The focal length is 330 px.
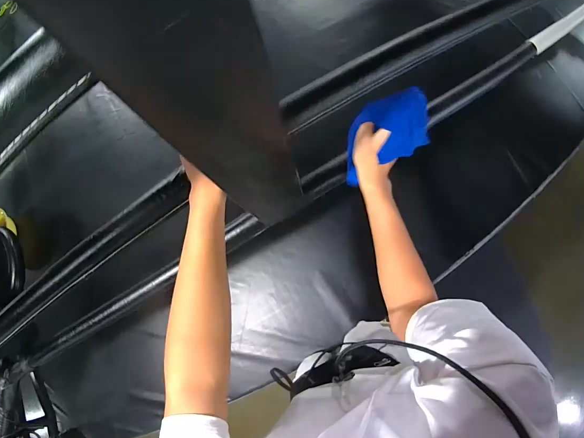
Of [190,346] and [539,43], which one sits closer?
[190,346]

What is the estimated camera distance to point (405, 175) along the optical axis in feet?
4.854

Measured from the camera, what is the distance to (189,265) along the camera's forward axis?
37.4 centimetres

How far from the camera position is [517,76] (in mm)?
1190

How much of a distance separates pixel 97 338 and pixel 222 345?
3.264ft

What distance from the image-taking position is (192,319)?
1.174 ft

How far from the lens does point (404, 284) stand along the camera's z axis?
492mm

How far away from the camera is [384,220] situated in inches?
20.91

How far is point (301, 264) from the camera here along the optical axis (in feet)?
3.744

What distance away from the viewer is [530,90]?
117.1 centimetres

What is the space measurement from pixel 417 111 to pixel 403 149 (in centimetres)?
7.3

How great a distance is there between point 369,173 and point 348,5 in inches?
43.78

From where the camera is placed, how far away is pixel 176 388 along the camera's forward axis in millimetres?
328

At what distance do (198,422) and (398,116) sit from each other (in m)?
0.527

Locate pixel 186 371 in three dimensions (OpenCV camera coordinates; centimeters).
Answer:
(-11.9, 17.8, 33.5)

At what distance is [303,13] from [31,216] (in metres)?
1.640

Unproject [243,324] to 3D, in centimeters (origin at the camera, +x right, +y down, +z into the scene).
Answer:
(-16.6, 37.0, 109.1)

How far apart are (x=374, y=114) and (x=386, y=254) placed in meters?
0.234

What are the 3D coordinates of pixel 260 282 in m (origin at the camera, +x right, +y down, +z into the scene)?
(-0.108, 0.221, 1.114)
